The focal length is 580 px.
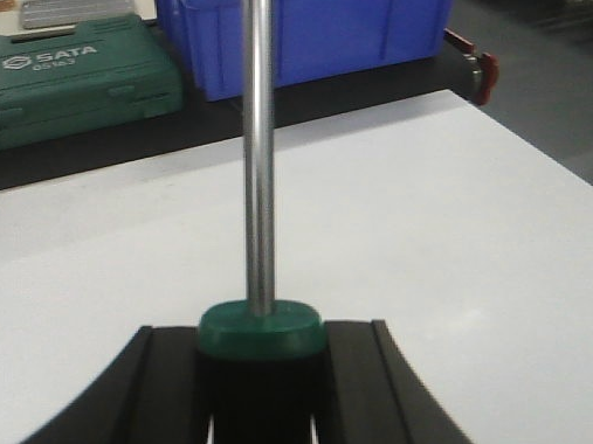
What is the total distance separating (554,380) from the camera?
58.2 cm

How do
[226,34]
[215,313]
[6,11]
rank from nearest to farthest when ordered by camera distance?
[215,313]
[226,34]
[6,11]

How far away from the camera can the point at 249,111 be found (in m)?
0.14

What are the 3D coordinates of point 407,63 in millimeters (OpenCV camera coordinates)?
(198, -284, 1051)

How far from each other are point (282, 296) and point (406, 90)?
20.61 inches

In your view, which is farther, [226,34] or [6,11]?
[6,11]

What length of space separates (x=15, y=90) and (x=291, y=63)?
0.42 meters

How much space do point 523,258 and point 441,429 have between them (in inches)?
27.04

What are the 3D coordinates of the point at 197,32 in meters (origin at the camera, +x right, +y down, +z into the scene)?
(-0.148, -0.284, 0.856)

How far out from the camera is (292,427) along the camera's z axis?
0.10m

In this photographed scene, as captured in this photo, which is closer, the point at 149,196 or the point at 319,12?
the point at 149,196

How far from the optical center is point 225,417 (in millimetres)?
96

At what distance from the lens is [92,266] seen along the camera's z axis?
69.4 cm

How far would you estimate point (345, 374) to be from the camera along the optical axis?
89 millimetres

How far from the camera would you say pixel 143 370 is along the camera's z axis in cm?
9.0

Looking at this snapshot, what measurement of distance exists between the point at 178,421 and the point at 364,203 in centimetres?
72.8

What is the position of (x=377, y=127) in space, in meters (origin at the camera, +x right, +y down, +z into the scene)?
(0.131, -0.154, 0.953)

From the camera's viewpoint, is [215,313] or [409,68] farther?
[409,68]

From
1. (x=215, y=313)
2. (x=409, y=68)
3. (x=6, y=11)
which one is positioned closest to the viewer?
(x=215, y=313)

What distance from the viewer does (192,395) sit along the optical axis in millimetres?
85

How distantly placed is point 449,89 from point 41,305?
30.30 inches

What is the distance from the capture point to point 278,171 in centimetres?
81.7

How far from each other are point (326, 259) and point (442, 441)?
636mm
